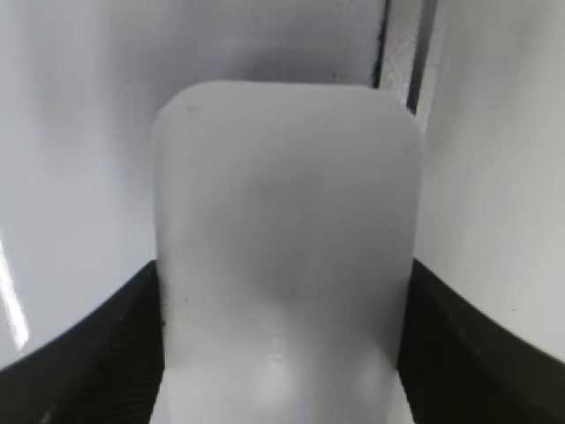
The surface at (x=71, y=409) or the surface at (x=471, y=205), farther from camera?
The surface at (x=471, y=205)
